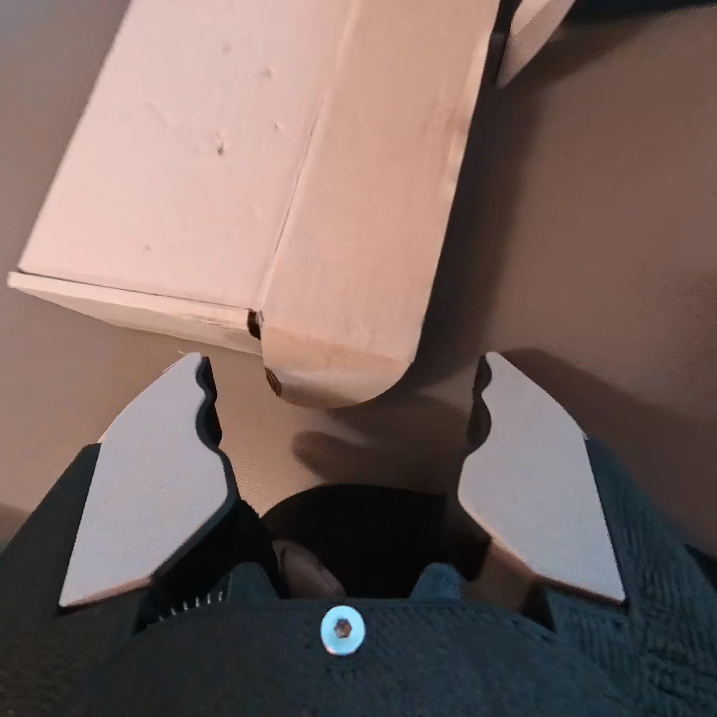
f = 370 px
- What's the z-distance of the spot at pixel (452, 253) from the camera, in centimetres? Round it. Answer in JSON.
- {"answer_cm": 17}
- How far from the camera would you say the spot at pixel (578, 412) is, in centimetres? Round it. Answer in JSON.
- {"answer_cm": 14}
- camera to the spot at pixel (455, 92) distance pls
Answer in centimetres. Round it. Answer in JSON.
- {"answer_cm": 13}
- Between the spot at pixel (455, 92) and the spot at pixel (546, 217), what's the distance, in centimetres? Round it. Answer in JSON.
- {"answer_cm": 6}
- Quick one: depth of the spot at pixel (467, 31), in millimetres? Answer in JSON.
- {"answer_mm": 137}
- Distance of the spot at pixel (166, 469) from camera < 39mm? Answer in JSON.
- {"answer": false}
